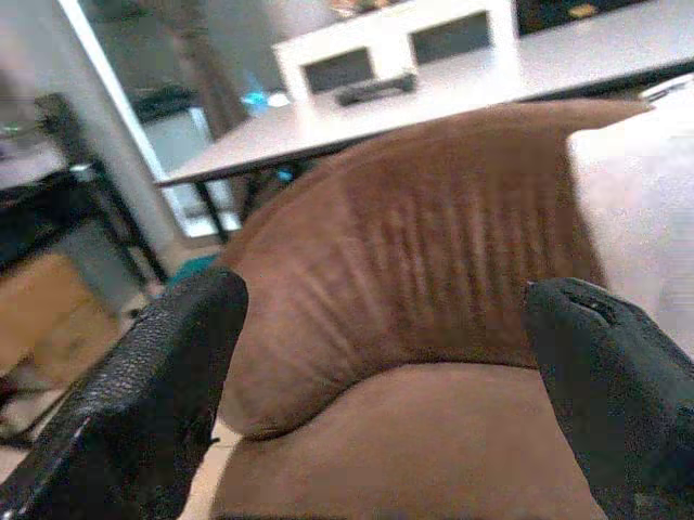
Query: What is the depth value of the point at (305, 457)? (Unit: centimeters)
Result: I'd say 64.7 cm.
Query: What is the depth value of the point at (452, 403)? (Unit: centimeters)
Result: I'd say 65.6 cm.
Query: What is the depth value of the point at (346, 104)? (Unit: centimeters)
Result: I'd say 109.2 cm.
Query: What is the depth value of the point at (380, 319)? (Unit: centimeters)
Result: I'd say 72.5 cm.
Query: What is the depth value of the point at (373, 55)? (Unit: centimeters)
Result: I'd say 134.9 cm.
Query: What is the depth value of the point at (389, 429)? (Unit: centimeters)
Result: I'd say 64.4 cm.
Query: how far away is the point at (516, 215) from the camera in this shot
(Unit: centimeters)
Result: About 61.1 cm.
